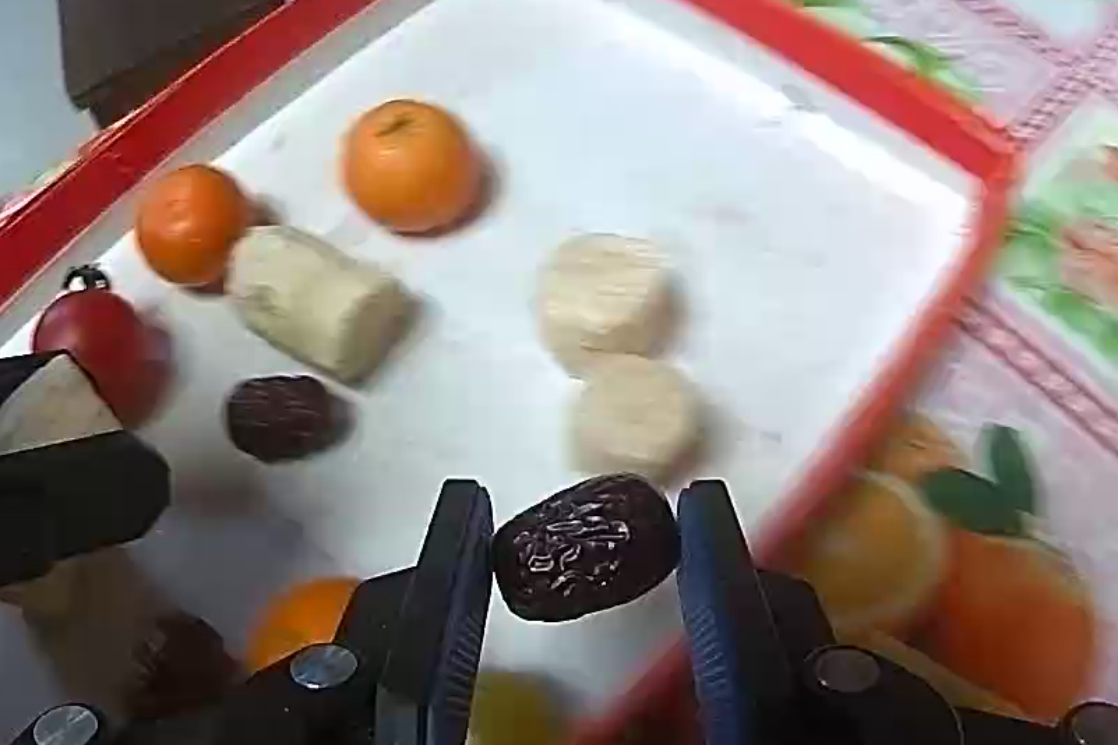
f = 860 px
**does moving the orange at [413, 170] to the dark date at [599, 542] mean bringing it closer to the camera or farther from the camera?**
closer

**Is the orange at [413, 170] thinner than 80 mm across? Yes or no?**
yes

**In the camera image, is the red tomato at [127, 359] up or down from the dark date at [599, 542]?**
up

